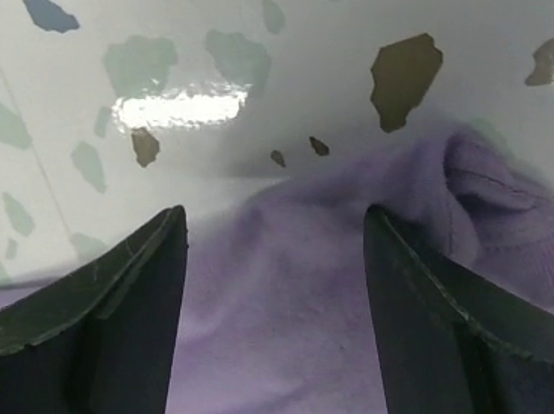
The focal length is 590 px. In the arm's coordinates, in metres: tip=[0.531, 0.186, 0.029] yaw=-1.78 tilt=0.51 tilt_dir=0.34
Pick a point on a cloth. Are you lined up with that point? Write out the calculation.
Cloth: at (275, 404)
Spot straight below the gripper: (285, 197)
Gap right in the image ≈ -0.002 m
Gap up in the image ≈ -0.074 m
Image right, in the arm's axes = (cos(yaw), sin(yaw)) = (cos(-1.78), sin(-1.78)) = (-0.208, -0.978)
Image up, in the arm's axes = (-sin(yaw), cos(yaw)) = (0.978, -0.208)
Move = gap right × image right + gap up × image up = -0.002 × (-0.208, -0.978) + (-0.074) × (0.978, -0.208) = (-0.072, 0.017) m
Target = tip + move = (0.531, 0.186) + (-0.072, 0.017) = (0.459, 0.203) m
Length of the move = √((-0.072)² + 0.017²) = 0.074 m
Lined up (within 0.02 m)? 0.074 ≥ 0.02, so no
